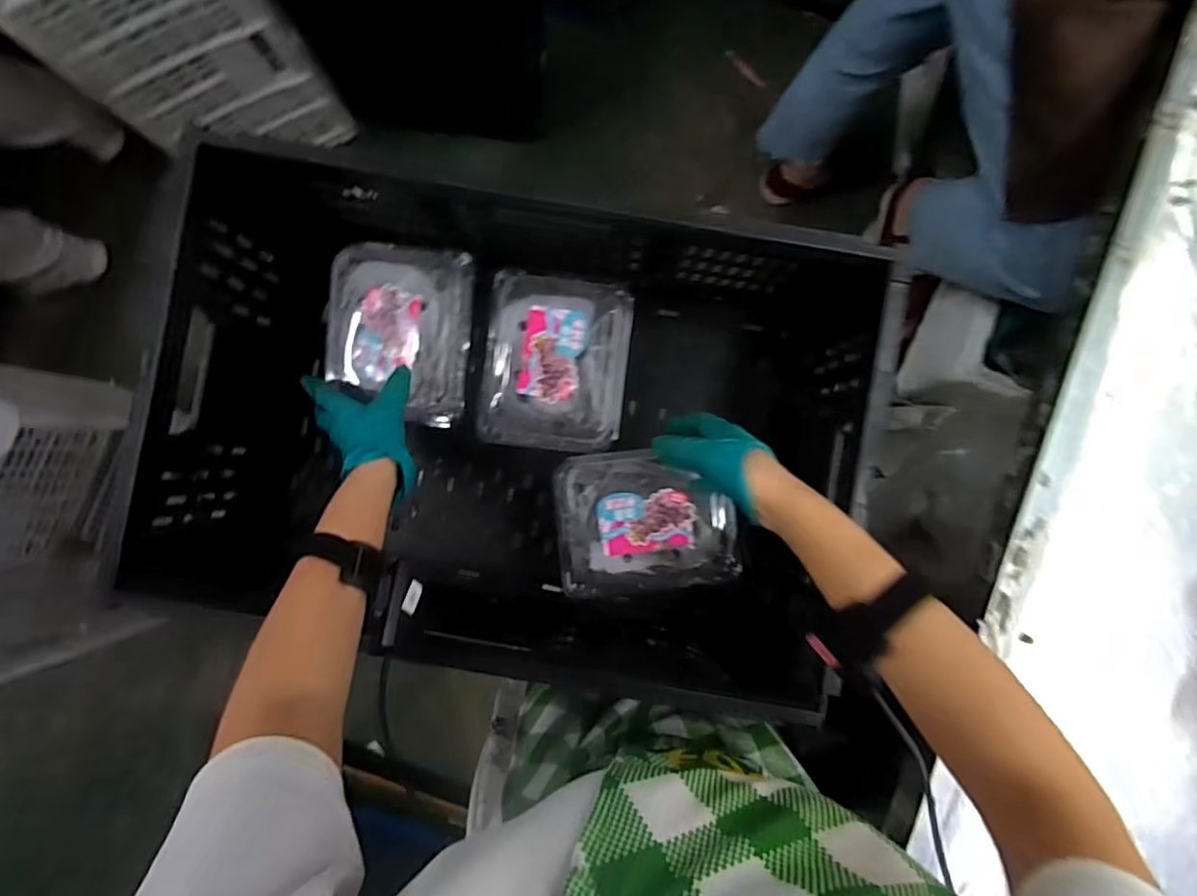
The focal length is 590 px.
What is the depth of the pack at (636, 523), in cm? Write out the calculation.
Edge pixels: (556, 523), (737, 523)
True size ≈ 18.8 cm
Size in the image = 737 - 556 = 181 px
Distance from the camera = focal length × true size / size in the image = 590 × 18.8 / 181 = 61.3 cm
